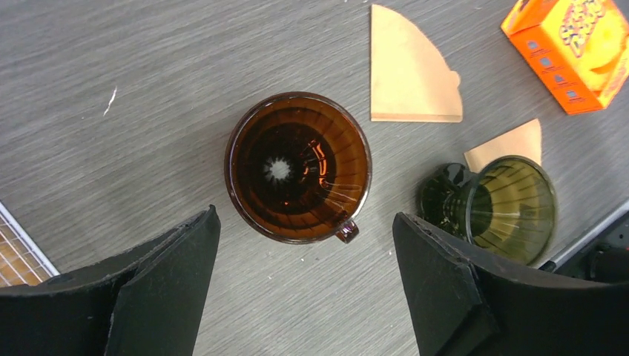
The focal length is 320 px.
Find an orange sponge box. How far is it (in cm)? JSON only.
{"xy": [569, 33], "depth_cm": 35.2}
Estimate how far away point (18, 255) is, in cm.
23.8
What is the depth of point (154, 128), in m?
0.270
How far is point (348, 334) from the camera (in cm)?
32.4
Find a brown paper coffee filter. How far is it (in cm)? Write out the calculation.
Pixel: (415, 96)
Edges: (416, 27), (416, 121)
Apparent size = 121 - 27 = 94 px
Real size ~ 10.1 cm
Distance = focal length * real size / apparent size = 320 * 10.1 / 94 = 34.4 cm
